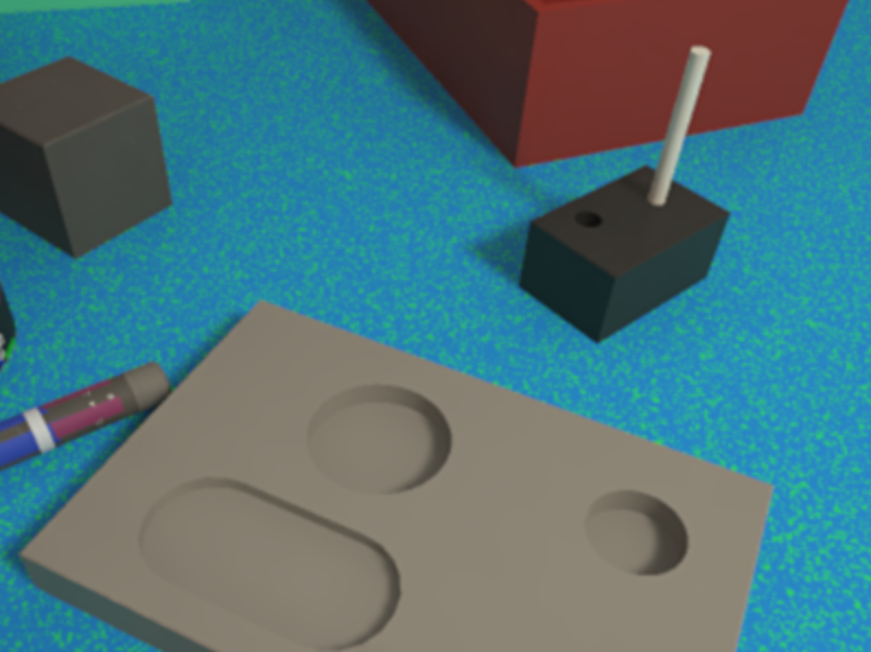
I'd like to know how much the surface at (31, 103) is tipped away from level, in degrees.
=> 0 deg.
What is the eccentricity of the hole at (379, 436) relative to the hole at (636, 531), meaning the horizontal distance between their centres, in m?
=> 0.076 meters.
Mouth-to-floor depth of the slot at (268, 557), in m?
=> 0.005 meters.
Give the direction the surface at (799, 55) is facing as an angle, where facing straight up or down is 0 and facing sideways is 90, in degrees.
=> 90 deg.
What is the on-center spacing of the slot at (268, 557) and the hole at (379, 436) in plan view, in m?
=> 0.050 meters.
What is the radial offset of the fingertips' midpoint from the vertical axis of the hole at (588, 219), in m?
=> 0.226 meters.
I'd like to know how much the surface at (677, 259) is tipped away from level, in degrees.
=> 90 deg.
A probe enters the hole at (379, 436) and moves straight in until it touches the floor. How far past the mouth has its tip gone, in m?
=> 0.008 meters.
